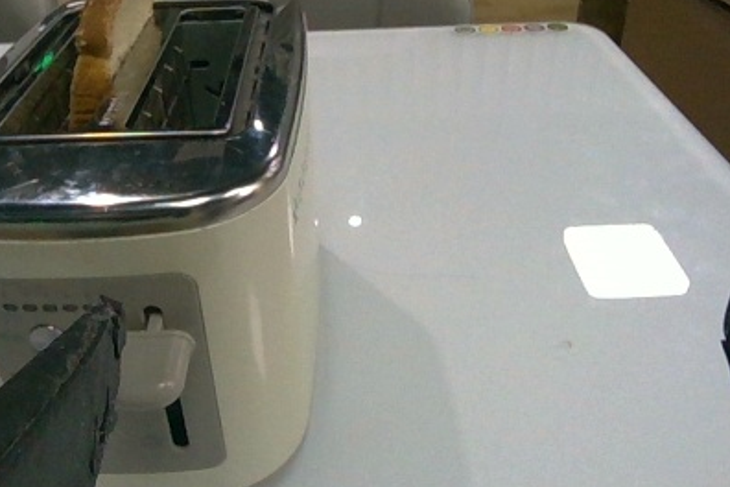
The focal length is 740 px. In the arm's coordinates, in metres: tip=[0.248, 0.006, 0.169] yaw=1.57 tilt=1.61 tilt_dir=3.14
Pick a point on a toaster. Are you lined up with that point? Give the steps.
Toaster: at (113, 248)
Spot straight below the gripper: below the picture
Gap right in the picture ≈ -0.088 m
Gap up in the picture ≈ 0.130 m
Picture right, in the arm's axes = (cos(yaw), sin(yaw)) = (cos(1.57), sin(1.57)) = (0.001, 1.000)
Picture up, in the arm's axes = (-sin(yaw), cos(yaw)) = (-1.000, 0.001)
Move = gap right * picture right + gap up * picture up = -0.088 * (0.001, 1.000) + 0.130 * (-1.000, 0.001) = (-0.130, -0.088) m
Goal = tip + move = (0.248, 0.006) + (-0.130, -0.088) = (0.118, -0.082) m
Length of the move = sqrt((-0.130)^2 + (-0.088)^2) = 0.157 m
Lined up (within 0.02 m)? 0.157 >= 0.02, so no
